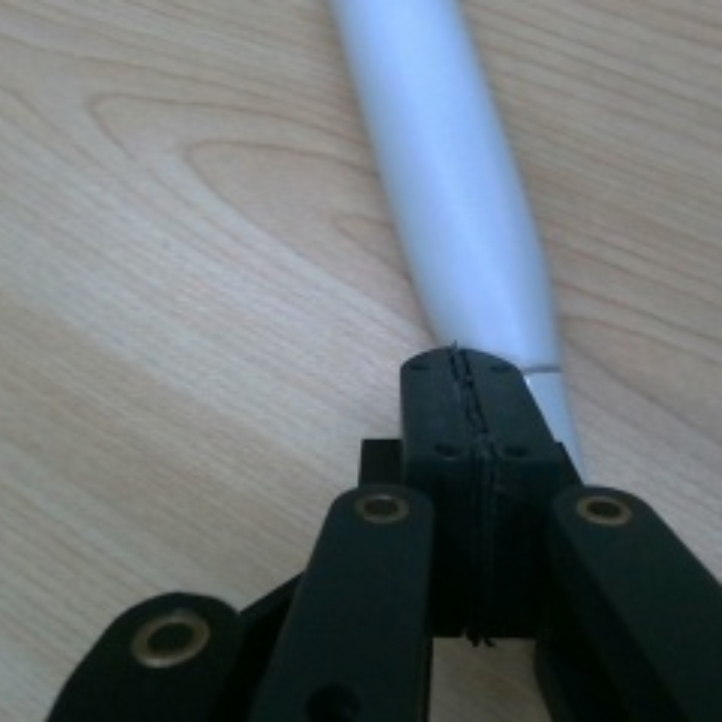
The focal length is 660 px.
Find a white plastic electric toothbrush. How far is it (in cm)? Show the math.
Location: (440, 148)
Edges: (408, 251), (528, 213)
Size in the image = √((528 − 408)² + (251 − 213)²) = 126 px
True size ≈ 2.4 cm
Depth = focal length × true size / size in the image = 660 × 2.4 / 126 = 12.6 cm
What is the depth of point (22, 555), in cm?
12.2
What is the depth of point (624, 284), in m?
0.127
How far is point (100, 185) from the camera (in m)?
0.144
